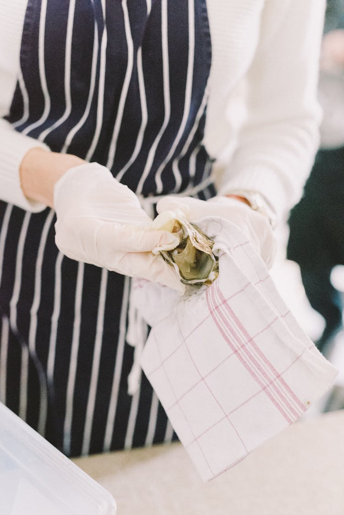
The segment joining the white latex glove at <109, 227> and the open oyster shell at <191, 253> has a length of 10.3cm.
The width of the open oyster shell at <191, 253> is 5.6cm.
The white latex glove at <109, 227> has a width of 10.4cm.
